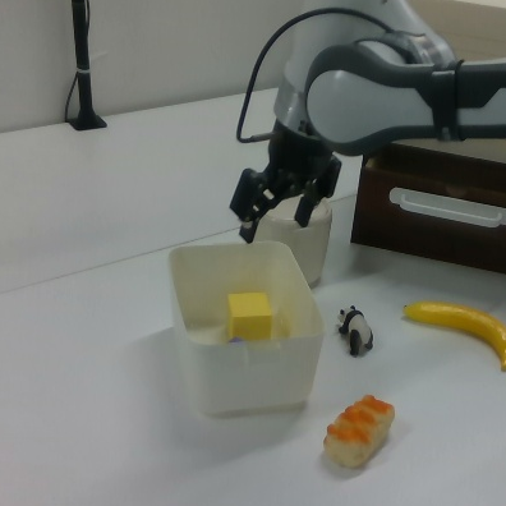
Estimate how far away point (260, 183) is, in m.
0.883
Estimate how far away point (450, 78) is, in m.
0.643
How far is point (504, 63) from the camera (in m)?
0.631
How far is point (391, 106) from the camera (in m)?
0.674
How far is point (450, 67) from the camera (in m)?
0.649
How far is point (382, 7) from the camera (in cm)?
75.1
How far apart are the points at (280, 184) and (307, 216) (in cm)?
10.0
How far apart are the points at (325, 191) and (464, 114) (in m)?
0.358
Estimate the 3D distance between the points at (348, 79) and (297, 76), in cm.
14.7
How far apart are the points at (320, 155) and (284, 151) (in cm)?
4.0
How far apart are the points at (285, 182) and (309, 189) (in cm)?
4.4
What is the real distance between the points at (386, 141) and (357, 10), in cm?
14.7
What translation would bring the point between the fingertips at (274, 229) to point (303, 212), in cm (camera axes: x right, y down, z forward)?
3.7, -2.2, 1.4
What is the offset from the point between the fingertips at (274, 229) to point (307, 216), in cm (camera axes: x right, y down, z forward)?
4.2, -1.7, 1.1
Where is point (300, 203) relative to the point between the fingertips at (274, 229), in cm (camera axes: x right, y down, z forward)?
3.4, -3.4, 1.3
